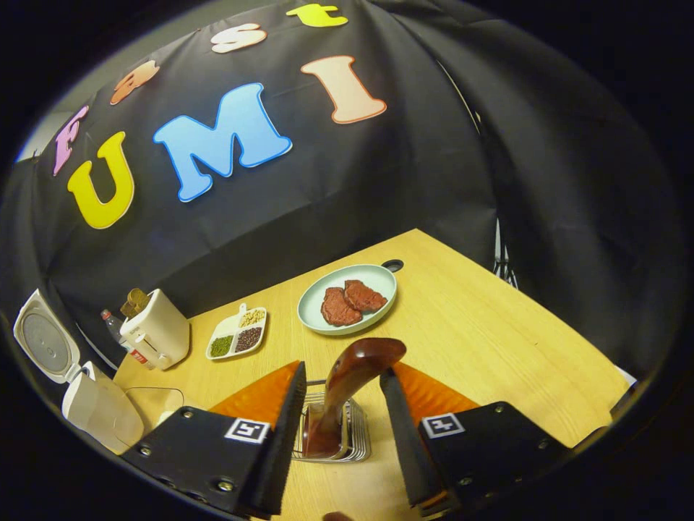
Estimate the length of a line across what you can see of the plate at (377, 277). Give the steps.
True span ≈ 19.5 cm
Edge pixels: (300, 320), (396, 280)
Span in the image = √((396 − 300)² + (320 − 280)²) = 104 px
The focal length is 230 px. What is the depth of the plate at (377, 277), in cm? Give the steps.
Depth = focal length × true span ÷ span in the image = 230 × 19.5 ÷ 104 = 43.1 cm
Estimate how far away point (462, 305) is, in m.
0.316
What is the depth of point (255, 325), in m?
0.475
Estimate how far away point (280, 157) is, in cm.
52.4
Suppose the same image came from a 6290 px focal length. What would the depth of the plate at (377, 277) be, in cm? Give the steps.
Depth = focal length × true span ÷ span in the image = 6290 × 19.5 ÷ 104 = 1179.4 cm
